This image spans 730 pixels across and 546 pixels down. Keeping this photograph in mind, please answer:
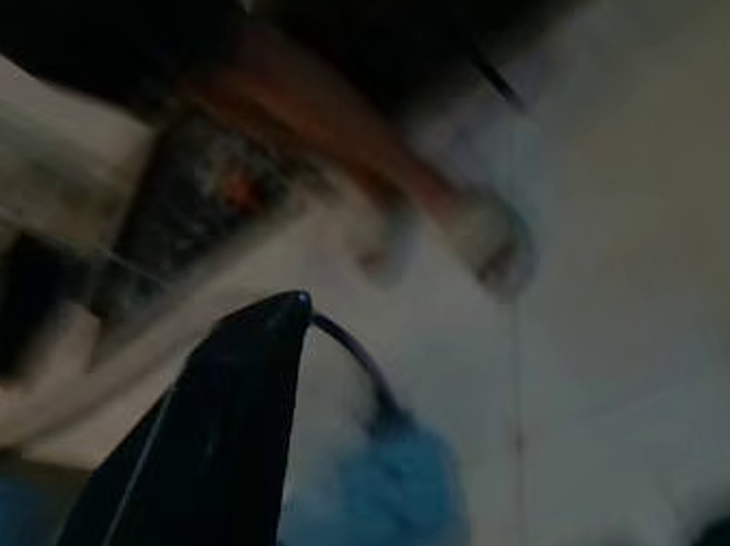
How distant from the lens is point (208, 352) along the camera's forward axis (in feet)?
0.32

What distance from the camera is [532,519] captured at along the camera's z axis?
40.60 inches

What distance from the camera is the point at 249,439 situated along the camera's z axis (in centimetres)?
9.0

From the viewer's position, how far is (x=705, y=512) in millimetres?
849

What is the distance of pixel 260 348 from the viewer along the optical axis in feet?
0.32
